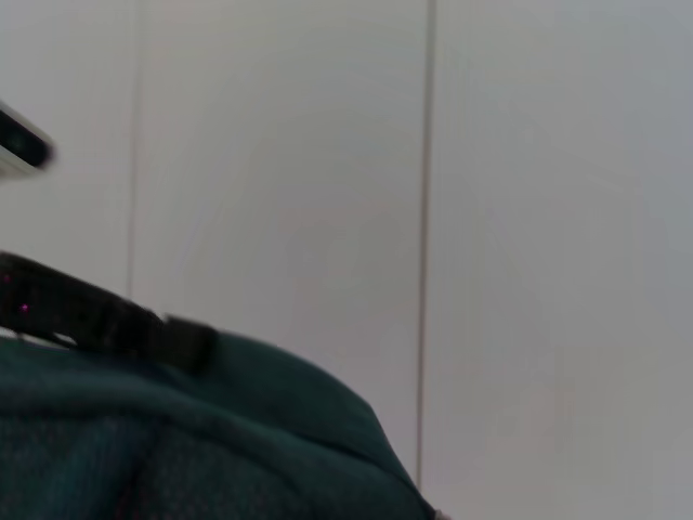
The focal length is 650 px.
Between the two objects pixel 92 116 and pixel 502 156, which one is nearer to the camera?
pixel 502 156

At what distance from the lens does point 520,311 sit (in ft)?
1.607

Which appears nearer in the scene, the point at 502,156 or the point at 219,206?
the point at 502,156

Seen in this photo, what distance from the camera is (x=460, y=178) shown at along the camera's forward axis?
521 mm

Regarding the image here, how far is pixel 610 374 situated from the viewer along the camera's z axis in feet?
1.485

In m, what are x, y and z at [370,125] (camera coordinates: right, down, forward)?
(0.015, -0.119, 0.568)

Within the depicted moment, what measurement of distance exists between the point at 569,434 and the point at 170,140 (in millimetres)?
495

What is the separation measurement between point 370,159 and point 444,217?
87 millimetres

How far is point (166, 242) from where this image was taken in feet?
2.309

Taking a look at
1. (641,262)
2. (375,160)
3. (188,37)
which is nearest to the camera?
(641,262)

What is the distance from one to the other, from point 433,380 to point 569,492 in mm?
126

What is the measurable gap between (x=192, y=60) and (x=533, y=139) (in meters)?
0.386

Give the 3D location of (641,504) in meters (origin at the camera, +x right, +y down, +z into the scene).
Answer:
(0.189, 0.159, 0.436)

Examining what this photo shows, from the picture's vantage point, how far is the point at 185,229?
2.259 ft

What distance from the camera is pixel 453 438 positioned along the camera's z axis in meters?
0.513

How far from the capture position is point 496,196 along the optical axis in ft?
1.655

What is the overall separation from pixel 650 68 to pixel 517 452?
28.5cm

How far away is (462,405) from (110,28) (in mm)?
595

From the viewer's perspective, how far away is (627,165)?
454mm

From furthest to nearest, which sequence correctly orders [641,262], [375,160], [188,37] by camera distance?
1. [188,37]
2. [375,160]
3. [641,262]

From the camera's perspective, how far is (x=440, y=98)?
1.752 ft

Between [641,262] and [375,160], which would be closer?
[641,262]

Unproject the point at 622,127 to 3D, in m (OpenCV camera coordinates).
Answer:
(0.186, -0.094, 0.458)
